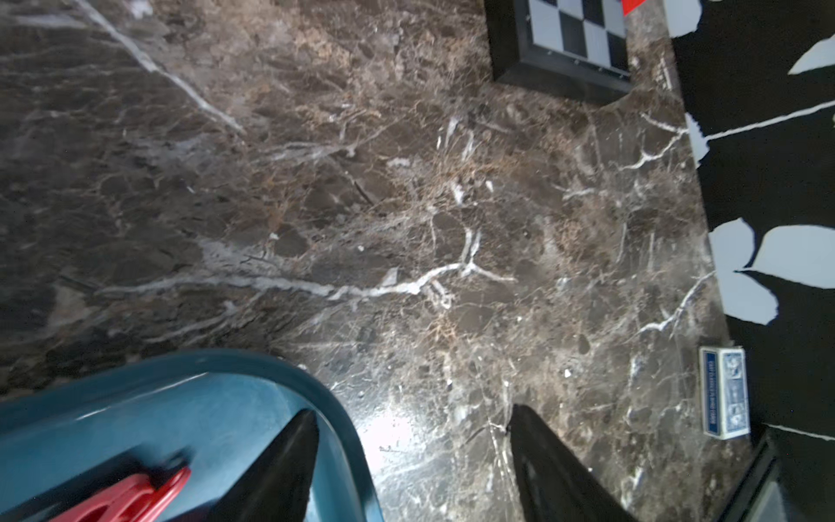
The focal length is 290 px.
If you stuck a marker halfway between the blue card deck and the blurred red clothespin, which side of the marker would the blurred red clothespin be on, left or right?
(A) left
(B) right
A
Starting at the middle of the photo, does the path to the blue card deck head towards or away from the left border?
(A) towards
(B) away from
B
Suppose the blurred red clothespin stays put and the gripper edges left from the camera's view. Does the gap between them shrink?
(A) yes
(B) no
A
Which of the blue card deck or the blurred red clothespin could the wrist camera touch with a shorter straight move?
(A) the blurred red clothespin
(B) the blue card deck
A
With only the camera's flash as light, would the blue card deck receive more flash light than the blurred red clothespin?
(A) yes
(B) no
B
